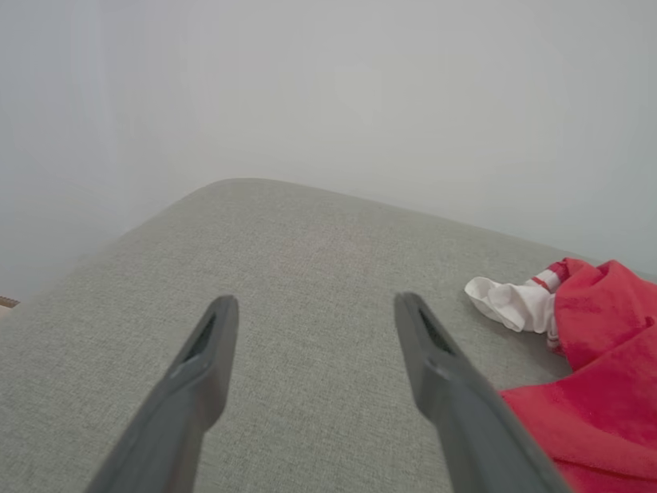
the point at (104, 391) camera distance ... 237 millimetres
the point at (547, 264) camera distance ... 412 millimetres
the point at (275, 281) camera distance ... 336 millimetres
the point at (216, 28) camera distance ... 616 millimetres
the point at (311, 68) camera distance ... 606 millimetres
